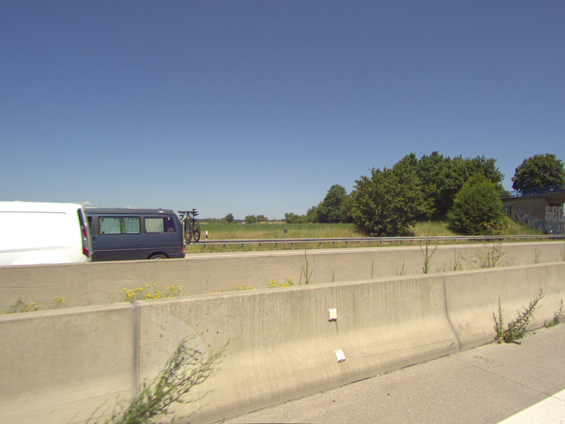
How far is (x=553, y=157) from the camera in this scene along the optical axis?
63799 mm

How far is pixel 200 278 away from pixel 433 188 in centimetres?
6977

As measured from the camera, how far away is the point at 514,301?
5.06 meters

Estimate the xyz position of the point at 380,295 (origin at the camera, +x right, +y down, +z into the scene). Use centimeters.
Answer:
(102, 84, 367)

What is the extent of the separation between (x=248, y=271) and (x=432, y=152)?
244 ft

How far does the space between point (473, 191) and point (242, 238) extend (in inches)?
1641

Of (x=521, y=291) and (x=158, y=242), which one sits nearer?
(x=521, y=291)

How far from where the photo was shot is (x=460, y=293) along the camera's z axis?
4.45 meters

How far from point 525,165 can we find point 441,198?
53.1 feet

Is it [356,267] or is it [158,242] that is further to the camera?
[158,242]

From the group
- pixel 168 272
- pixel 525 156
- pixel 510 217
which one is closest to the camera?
pixel 168 272

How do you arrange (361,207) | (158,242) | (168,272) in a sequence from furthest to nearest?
(361,207) → (158,242) → (168,272)

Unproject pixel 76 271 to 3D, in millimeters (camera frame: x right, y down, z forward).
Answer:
(-2505, 697, 4176)

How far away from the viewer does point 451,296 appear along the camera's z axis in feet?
14.3

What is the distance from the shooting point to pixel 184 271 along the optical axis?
482 centimetres

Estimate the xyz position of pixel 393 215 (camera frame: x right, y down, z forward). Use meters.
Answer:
(12.14, 0.39, 38.44)

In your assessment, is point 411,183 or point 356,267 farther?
point 411,183

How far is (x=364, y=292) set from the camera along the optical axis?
3.61 meters

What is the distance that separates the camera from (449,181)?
60461mm

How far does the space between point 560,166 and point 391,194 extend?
44956mm

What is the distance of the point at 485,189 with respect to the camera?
148 feet

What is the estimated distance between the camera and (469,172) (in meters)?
59.7

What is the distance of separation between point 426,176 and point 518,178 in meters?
16.2
